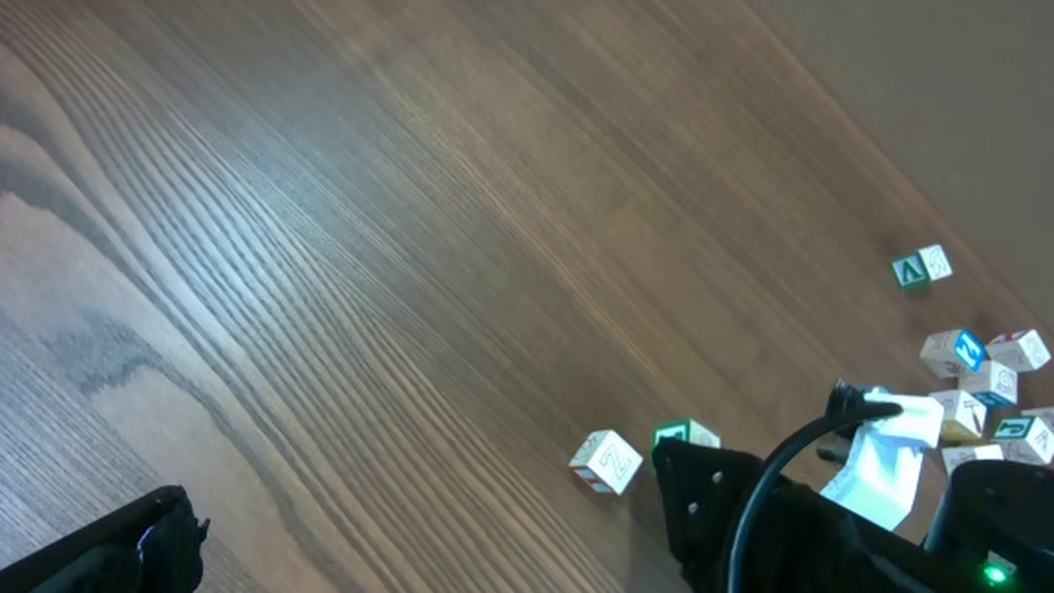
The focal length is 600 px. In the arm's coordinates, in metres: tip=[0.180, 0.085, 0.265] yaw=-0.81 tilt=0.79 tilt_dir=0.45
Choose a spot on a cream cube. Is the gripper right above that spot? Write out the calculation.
Cream cube: at (604, 462)
Where the gripper would land: (345, 490)
Error right in the image ≈ 0.157 m
Error up in the image ≈ 0.019 m
Image right, in the arm's axes = (cos(yaw), sin(yaw)) = (cos(-0.81), sin(-0.81)) = (0.689, -0.724)
Image up, in the arm's axes = (-sin(yaw), cos(yaw)) = (0.724, 0.689)
Move = error right × image right + error up × image up = 0.157 × (0.689, -0.724) + 0.019 × (0.724, 0.689) = (0.122, -0.101) m
Goal = tip + move = (0.180, 0.085) + (0.122, -0.101) = (0.302, -0.016) m
Distance to move = √(0.122² + (-0.101)²) = 0.158 m
Lined up (within 0.02 m)? 0.158 ≥ 0.02, so no
